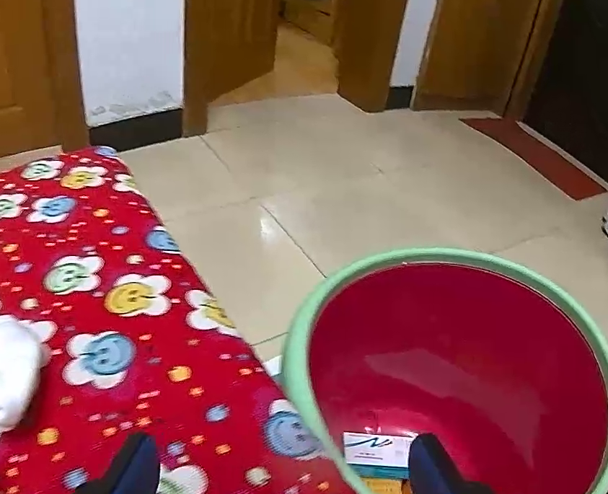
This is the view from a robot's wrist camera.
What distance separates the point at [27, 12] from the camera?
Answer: Roughly 114.3 cm
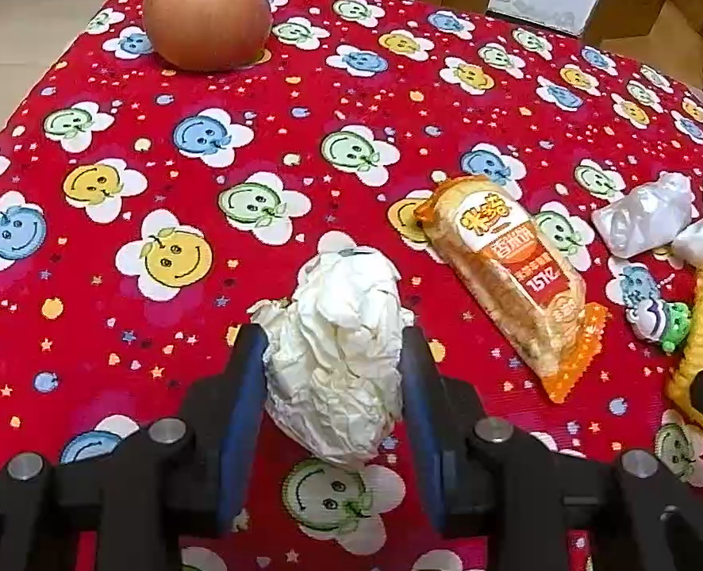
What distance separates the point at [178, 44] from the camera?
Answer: Roughly 23.1 cm
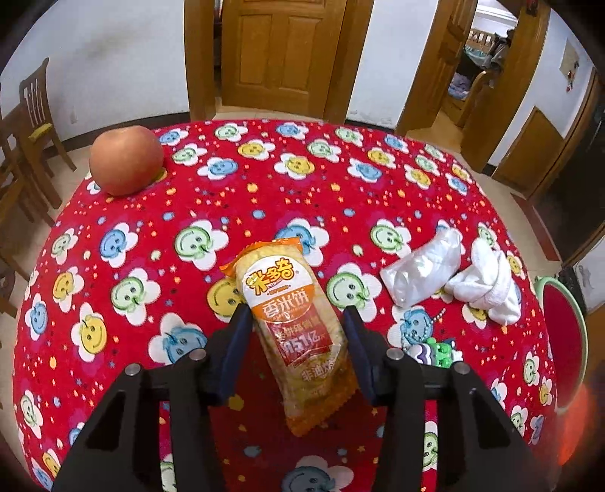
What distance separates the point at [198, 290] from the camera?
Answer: Roughly 13.4 cm
